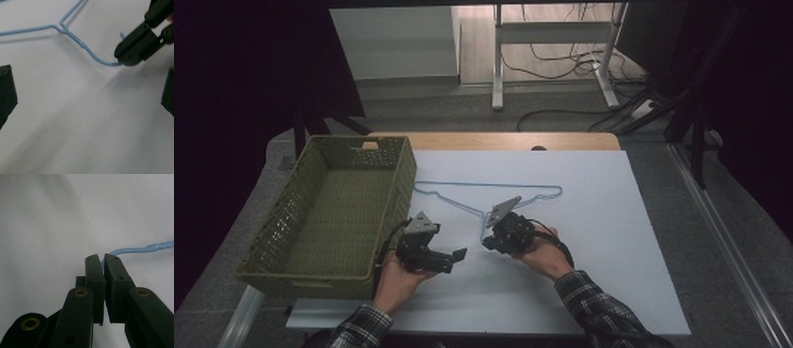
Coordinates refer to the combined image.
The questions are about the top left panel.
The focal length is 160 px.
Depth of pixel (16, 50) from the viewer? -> roughly 17.9 centimetres
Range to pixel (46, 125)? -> roughly 14.1 centimetres
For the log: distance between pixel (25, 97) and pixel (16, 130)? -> roughly 3.3 centimetres
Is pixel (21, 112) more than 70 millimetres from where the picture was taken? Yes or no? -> yes
